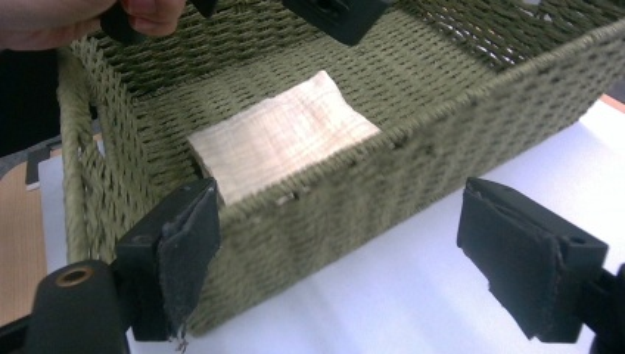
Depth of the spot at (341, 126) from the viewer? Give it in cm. approx. 27.3 cm
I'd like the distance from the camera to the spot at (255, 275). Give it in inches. approx. 7.0 in
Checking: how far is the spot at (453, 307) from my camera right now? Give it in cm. approx. 21.0 cm
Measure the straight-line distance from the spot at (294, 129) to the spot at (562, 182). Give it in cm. approx. 22.6 cm
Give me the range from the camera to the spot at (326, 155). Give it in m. approx. 0.259 m
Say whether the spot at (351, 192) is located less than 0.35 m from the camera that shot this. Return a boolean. true
